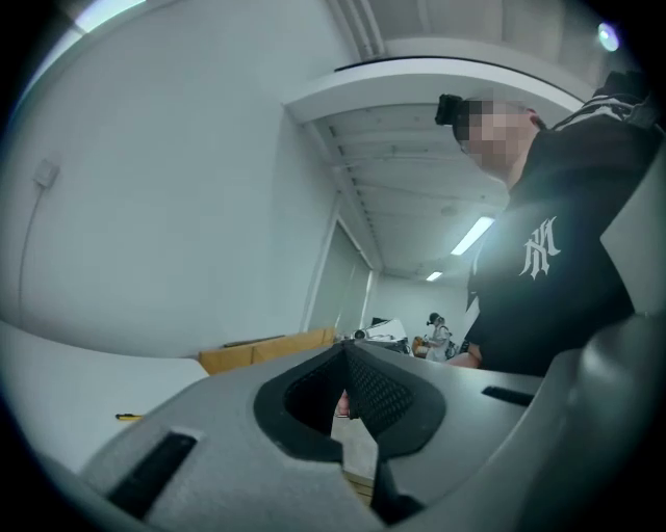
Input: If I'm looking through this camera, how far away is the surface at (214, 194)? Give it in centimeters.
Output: About 67.1 cm.
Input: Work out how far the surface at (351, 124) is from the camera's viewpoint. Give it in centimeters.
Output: About 115.1 cm.
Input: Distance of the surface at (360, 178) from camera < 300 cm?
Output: Yep.
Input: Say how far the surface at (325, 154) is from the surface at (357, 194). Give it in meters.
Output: About 0.921 m.
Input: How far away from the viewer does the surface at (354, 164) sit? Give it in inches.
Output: About 62.2 in.
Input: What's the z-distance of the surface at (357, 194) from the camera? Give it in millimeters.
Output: About 2165 mm.
